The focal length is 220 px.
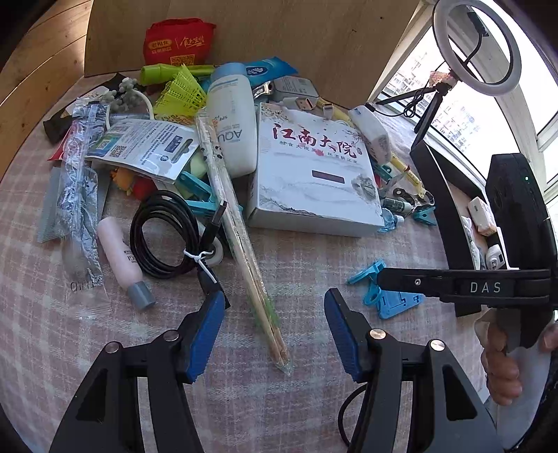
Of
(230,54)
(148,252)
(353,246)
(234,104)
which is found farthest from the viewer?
(230,54)

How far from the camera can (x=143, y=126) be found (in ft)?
0.46

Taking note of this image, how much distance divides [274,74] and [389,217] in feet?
0.71

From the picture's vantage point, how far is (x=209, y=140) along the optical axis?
0.14 meters

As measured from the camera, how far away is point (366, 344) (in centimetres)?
7.0

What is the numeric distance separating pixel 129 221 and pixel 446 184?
1.400 feet

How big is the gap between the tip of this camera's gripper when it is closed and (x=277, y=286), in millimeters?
30

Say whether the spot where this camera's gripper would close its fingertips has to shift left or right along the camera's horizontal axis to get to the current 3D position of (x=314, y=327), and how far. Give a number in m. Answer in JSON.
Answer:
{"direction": "right", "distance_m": 0.031}

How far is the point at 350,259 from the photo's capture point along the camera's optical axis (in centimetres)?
19.4

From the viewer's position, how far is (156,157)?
0.13 m

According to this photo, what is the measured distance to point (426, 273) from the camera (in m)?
0.12

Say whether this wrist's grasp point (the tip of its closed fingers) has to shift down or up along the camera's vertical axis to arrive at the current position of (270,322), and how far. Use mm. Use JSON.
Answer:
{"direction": "down", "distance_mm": 23}

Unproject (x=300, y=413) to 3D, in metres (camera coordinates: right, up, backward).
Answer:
(0.019, -0.137, -0.123)

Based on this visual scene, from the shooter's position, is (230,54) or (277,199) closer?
(277,199)

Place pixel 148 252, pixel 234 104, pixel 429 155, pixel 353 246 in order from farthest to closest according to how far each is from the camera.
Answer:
pixel 429 155
pixel 353 246
pixel 234 104
pixel 148 252

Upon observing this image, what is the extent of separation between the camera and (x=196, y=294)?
0.14m

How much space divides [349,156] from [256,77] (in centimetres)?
14.8

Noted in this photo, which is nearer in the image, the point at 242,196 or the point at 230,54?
the point at 242,196

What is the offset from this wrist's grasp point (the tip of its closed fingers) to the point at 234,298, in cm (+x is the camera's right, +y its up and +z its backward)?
(-2.9, -1.0, -1.6)

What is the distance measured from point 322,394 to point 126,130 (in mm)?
276

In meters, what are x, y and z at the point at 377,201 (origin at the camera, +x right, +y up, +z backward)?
(0.096, 0.033, -0.185)

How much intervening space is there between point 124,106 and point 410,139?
1.799 ft

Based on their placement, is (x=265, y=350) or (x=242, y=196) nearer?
(x=265, y=350)

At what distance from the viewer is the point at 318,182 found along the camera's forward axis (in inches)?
6.53

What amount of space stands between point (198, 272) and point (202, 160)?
3.18 inches

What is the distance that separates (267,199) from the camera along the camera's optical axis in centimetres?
14.7

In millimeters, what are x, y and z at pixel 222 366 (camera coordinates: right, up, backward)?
(-36, -89, -124)
